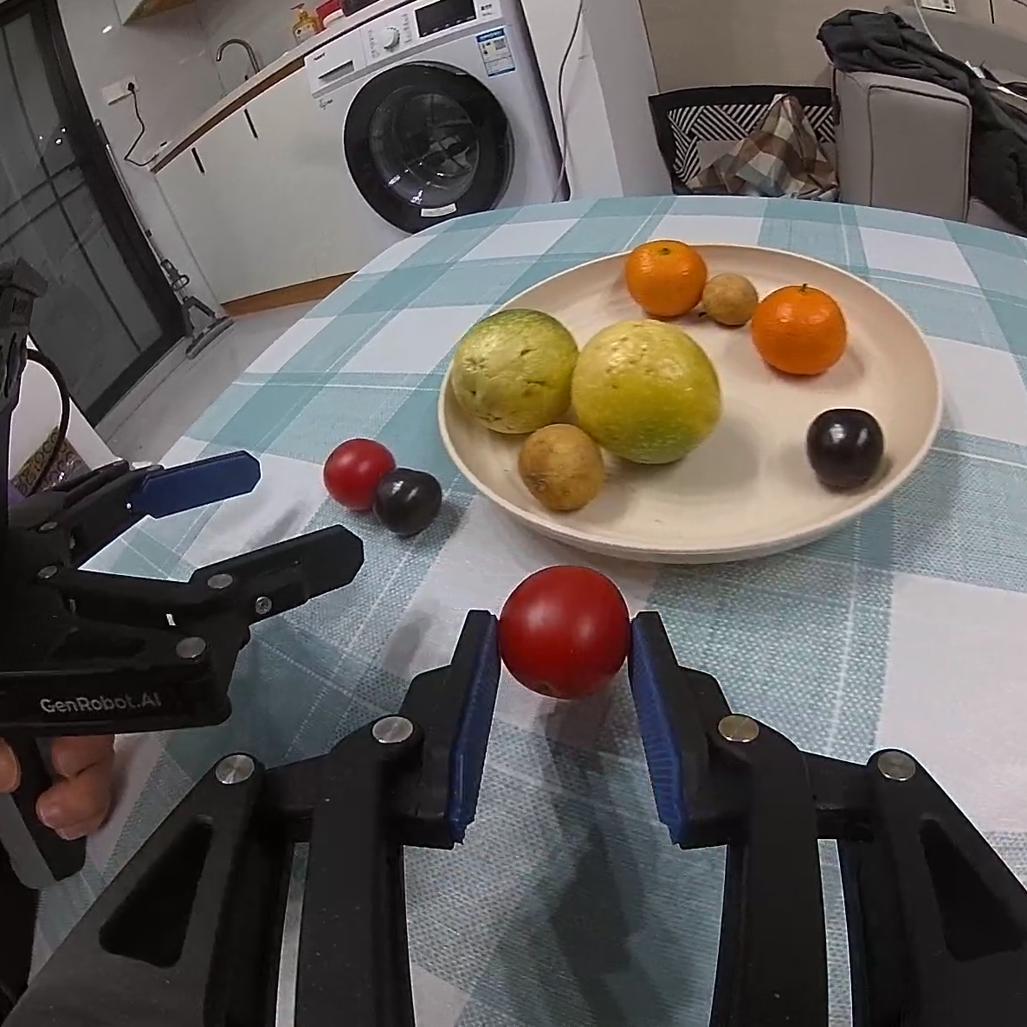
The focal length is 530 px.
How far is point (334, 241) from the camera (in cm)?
145.8
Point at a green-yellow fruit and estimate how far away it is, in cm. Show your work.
Pixel: (645, 387)
Opposite edges: (592, 339), (698, 444)
Span in the image = sqrt((698 - 592)**2 + (444 - 339)**2) = 149 px
True span ~ 4.7 cm
Depth = focal length * true span / span in the image = 530 * 4.7 / 149 = 16.7 cm
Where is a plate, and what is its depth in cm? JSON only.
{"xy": [746, 497], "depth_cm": 16.8}
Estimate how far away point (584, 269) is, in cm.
25.8
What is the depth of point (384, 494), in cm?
18.5
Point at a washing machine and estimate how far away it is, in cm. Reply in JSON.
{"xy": [442, 138], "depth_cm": 123.6}
